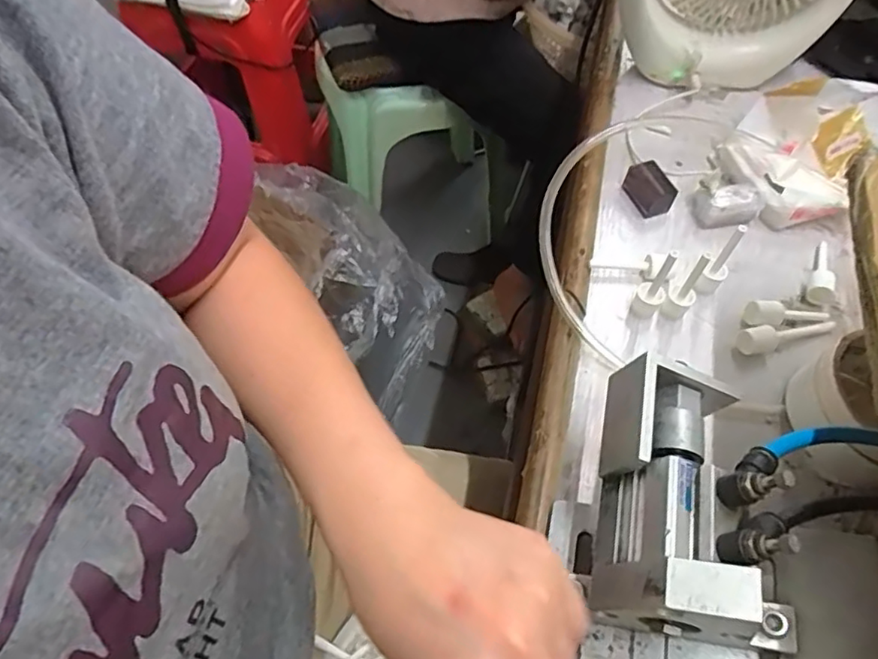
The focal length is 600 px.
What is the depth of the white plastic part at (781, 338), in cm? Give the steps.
Edge pixels: (734, 342), (831, 331)
True size ≈ 6.9 cm
Size in pixels = √((831 - 734)² + (342 - 331)²) = 98 px
Distance = focal length × true size / size in pixels = 600 × 6.9 / 98 = 42.2 cm
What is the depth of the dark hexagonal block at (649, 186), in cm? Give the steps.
Edge pixels: (630, 165), (666, 213)
True size ≈ 4.8 cm
Size in pixels = √((666 - 630)² + (213 - 165)²) = 60 px
Distance = focal length × true size / size in pixels = 600 × 4.8 / 60 = 48.0 cm
